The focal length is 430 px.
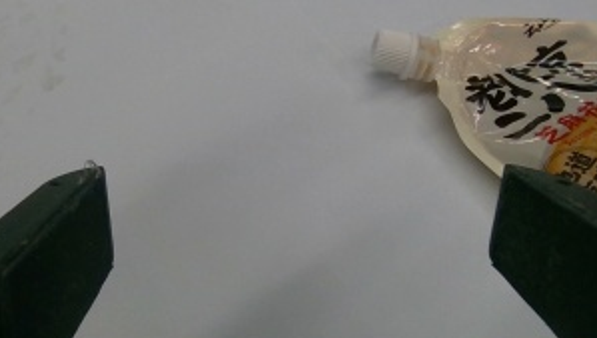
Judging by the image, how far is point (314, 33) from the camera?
227 millimetres

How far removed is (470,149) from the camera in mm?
171

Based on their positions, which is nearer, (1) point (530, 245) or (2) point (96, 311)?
(1) point (530, 245)

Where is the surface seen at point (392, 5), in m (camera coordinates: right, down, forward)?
(0.050, -0.088, 0.237)

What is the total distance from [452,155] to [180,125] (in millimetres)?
117

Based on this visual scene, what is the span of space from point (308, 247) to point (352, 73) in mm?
92

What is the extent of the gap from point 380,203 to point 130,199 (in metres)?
0.100

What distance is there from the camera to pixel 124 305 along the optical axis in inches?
5.86

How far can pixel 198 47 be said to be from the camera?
0.744 ft

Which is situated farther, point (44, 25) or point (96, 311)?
point (44, 25)

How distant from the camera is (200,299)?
14.9cm

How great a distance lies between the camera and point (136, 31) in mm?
238

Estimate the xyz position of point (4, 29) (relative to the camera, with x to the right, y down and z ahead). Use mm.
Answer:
(-183, -87, 248)

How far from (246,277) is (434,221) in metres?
0.071

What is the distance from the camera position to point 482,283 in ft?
0.490

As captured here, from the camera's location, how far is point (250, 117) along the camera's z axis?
0.196 metres

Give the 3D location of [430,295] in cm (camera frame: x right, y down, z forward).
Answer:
(4.3, 4.1, 14.8)

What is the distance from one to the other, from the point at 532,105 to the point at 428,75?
1.63 inches

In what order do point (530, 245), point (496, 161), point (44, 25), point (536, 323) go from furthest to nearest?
point (44, 25), point (496, 161), point (536, 323), point (530, 245)

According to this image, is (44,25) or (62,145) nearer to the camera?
(62,145)

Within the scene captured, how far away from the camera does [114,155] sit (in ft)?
0.615

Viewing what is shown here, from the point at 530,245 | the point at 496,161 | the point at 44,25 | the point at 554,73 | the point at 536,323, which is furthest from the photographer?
the point at 44,25

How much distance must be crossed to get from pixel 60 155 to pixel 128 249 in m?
0.064
